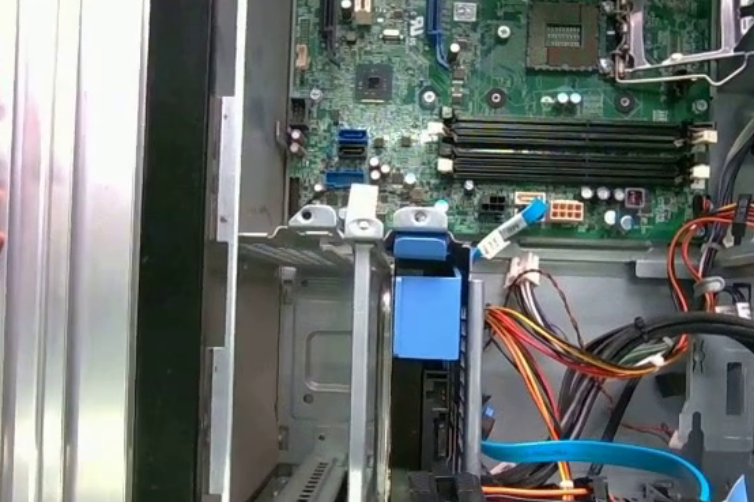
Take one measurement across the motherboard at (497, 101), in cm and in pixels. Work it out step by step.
Real span ~ 24.4 cm
Endpoints: (290, 101), (709, 101)
Span in the image = 709 - 290 = 419 px
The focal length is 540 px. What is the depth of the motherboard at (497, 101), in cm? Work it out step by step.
Depth = focal length * real span / span in the image = 540 * 24.4 / 419 = 31.4 cm
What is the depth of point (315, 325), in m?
0.327
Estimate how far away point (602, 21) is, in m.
0.314
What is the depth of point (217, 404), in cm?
16.3
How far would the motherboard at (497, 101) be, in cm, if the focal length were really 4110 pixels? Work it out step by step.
Depth = focal length * real span / span in the image = 4110 * 24.4 / 419 = 239.3 cm
